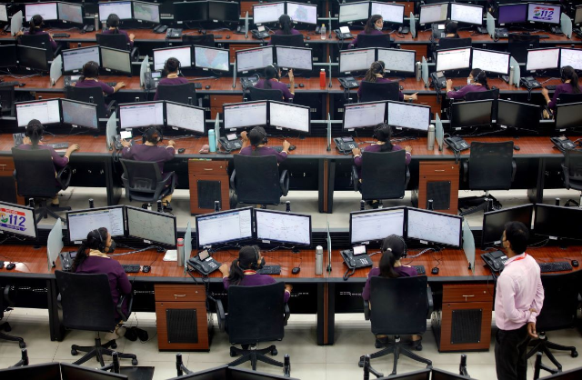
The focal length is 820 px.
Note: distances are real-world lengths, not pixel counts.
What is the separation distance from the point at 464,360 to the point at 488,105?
4134 millimetres

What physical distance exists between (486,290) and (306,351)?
1.55m

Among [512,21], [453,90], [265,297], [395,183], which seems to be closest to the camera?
[265,297]

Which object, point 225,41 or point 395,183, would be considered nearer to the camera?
point 395,183

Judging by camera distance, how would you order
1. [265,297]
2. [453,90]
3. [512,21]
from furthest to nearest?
1. [512,21]
2. [453,90]
3. [265,297]

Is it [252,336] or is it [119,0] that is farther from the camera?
[119,0]

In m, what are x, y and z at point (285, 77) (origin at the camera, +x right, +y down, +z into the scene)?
(-0.08, -1.46, 10.66)

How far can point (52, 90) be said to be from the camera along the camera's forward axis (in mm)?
10211

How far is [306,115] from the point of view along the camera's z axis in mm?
8727

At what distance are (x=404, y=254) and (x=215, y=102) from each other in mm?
4303

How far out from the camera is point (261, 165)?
315 inches

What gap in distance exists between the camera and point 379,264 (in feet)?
20.1

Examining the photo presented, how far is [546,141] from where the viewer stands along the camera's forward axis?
8828 millimetres

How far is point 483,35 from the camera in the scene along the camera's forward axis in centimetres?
1195

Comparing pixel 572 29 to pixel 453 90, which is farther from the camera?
pixel 572 29

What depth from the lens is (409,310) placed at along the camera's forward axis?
244 inches

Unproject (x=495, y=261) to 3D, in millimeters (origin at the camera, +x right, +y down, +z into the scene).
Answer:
(1667, 583, 6715)

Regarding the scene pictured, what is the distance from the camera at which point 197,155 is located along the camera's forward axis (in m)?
8.52

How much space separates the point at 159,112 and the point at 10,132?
174 centimetres

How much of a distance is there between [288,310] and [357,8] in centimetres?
690

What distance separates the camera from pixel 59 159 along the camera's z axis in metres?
8.27

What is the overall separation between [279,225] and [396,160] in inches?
66.6

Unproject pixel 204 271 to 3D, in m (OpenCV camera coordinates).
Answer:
(-0.70, 0.66, 6.63)
